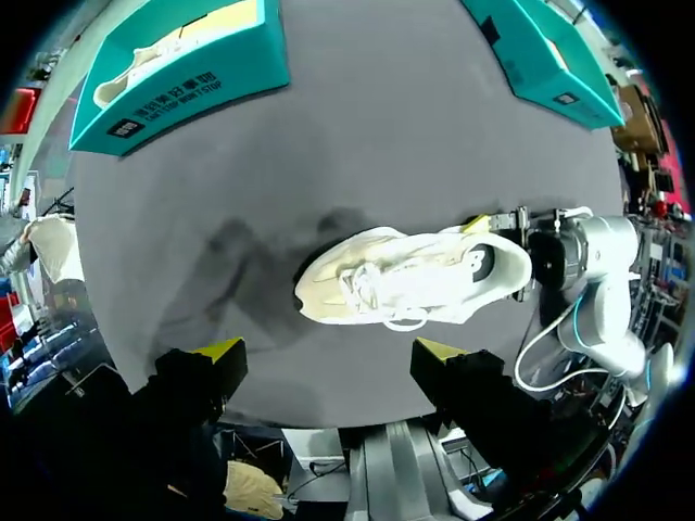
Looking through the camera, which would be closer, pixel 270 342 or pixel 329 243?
pixel 329 243

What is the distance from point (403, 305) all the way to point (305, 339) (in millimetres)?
173

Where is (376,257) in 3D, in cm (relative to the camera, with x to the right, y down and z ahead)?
(4.0, -0.2, 24.7)

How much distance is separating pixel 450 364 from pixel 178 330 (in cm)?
43.7

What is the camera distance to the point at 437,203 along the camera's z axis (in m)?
0.292

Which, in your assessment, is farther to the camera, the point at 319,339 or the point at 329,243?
the point at 319,339

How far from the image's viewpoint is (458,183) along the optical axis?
0.286 meters

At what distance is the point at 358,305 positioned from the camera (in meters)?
0.240

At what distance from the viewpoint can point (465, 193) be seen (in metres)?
0.289

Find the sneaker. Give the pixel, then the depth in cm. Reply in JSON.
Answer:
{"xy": [407, 278], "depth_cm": 22.4}

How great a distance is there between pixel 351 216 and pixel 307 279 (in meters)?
0.101

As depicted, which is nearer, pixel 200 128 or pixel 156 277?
pixel 200 128

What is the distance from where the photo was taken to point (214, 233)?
0.299 m

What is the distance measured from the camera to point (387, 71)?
250 millimetres

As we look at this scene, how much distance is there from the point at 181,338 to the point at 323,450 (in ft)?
2.511

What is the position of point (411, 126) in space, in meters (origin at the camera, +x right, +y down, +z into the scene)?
(0.100, -0.185, 0.270)

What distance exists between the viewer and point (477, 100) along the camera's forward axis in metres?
0.254

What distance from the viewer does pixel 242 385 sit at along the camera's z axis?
35.6 centimetres
